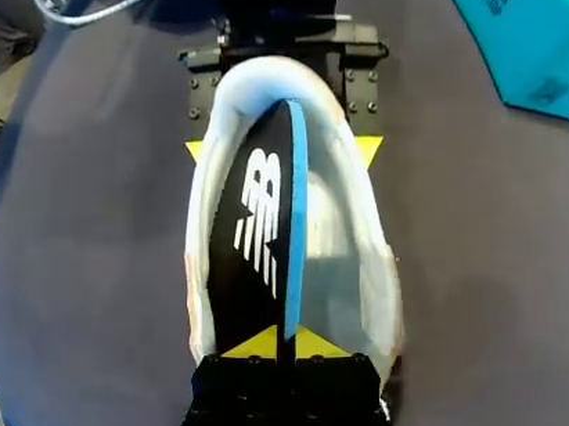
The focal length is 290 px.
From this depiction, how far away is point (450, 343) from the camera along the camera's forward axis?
0.178 meters

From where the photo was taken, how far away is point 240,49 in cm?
15.9

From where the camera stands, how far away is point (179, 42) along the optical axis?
257 mm

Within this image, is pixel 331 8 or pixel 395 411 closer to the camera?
pixel 331 8

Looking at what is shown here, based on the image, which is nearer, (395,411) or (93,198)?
(395,411)

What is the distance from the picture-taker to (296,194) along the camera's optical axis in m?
0.101

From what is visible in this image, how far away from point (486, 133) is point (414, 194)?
102 mm

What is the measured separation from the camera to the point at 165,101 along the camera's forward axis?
24.0 cm

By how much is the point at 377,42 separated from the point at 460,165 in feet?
0.403

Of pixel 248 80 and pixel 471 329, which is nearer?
pixel 248 80

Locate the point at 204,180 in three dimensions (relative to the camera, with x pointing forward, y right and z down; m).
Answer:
(0.128, -0.036, -0.015)

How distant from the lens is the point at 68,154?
0.241 metres

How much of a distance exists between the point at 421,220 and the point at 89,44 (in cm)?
44.2

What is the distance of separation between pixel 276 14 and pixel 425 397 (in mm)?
279

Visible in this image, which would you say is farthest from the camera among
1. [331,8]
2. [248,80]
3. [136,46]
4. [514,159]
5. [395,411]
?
[136,46]

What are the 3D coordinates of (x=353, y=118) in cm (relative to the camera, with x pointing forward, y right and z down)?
(16.0, 4.0, -5.5)

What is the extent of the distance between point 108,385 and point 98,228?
0.140 meters

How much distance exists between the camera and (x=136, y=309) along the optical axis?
202 millimetres

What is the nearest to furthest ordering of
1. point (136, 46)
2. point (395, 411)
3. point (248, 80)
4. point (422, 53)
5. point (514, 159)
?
point (248, 80), point (395, 411), point (514, 159), point (422, 53), point (136, 46)

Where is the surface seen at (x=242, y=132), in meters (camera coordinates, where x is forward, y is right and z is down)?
(0.127, -0.019, -0.037)

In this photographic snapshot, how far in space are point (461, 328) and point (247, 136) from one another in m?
0.201

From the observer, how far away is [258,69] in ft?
0.331

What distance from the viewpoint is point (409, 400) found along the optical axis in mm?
171
